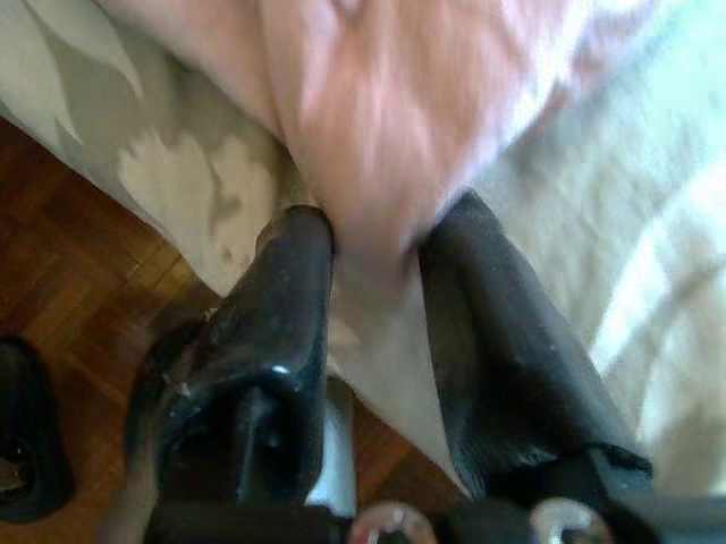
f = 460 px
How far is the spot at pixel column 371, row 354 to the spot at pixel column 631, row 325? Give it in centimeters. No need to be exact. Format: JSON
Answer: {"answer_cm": 5}
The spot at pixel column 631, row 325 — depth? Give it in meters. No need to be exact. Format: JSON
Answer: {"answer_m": 0.09}
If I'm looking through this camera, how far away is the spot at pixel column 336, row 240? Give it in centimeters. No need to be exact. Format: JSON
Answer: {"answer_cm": 9}
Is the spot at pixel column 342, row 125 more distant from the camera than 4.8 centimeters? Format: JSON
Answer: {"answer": true}
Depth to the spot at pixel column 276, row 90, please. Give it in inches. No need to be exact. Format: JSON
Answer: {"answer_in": 4}
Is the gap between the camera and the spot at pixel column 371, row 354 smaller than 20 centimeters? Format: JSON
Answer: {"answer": true}
